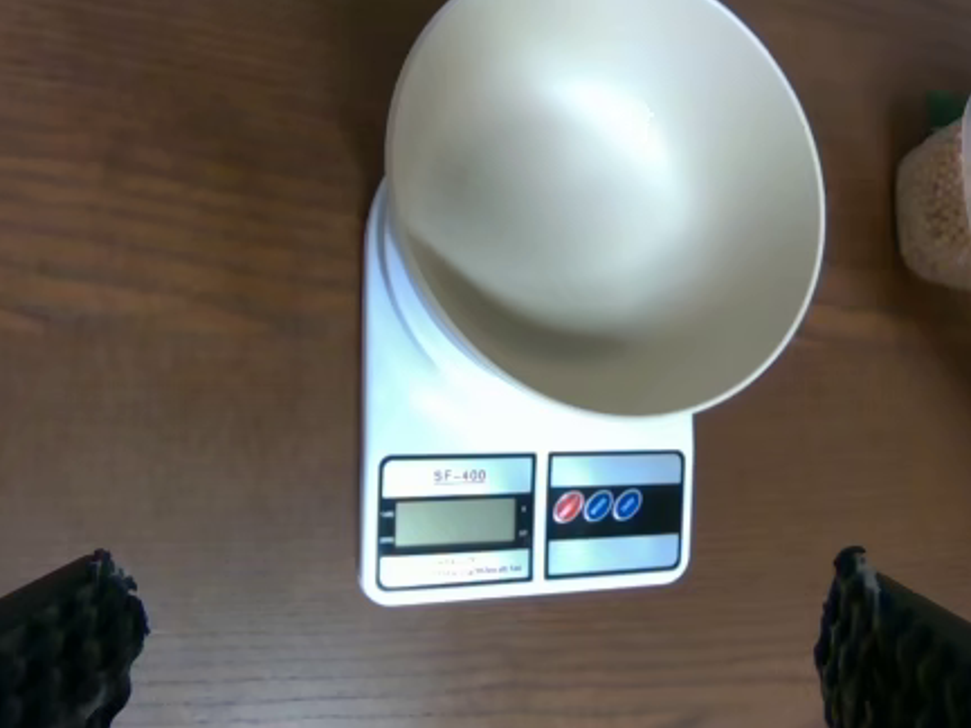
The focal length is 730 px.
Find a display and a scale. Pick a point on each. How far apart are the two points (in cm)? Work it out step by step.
Display: pixel (439, 520), depth ≈ 30.4 cm
Scale: pixel (522, 488), depth ≈ 31.5 cm
Gap in the image plane ≈ 3.7 cm
Depth gap = 31.5 - 30.4 = 1.1 cm
Straight-line distance = √(gap in the image plane² + depth gap²) = √(3.7² + 1.1²) = 3.9 cm
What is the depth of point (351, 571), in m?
0.31
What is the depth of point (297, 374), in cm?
31.1
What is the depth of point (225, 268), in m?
0.31
